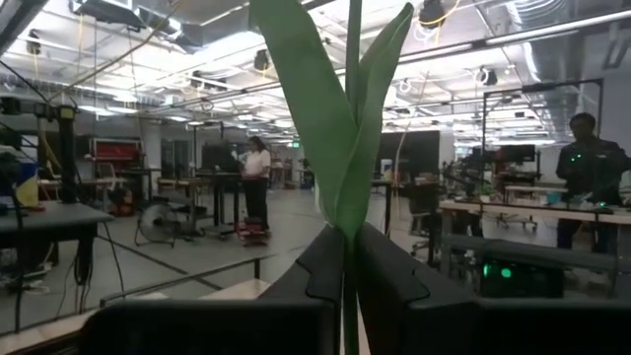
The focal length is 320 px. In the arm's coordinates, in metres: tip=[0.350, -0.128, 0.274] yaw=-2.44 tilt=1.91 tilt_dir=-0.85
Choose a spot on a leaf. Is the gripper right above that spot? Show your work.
Leaf: pixel (308, 78)
Spot straight below the gripper: (347, 232)
Error right in the picture ≈ -0.017 m
Error up in the picture ≈ -0.006 m, after correcting for the viewing angle (in raw pixels, the point is above the landing spot)
Picture right, in the arm's axes = (cos(yaw), sin(yaw)) = (cos(-2.44), sin(-2.44)) = (-0.764, -0.645)
Picture up, in the arm's axes = (-sin(yaw), cos(yaw)) = (0.645, -0.764)
Move = error right × picture right + error up × picture up = -0.017 × (-0.764, -0.645) + (-0.006) × (0.645, -0.764) = (0.009, 0.016) m
Goal = tip + move = (0.350, -0.128) + (0.009, 0.016) = (0.359, -0.112) m
Length of the move = √(0.009² + 0.016²) = 0.018 m
Lined up (within 0.02 m)? 0.018 < 0.02, so yes
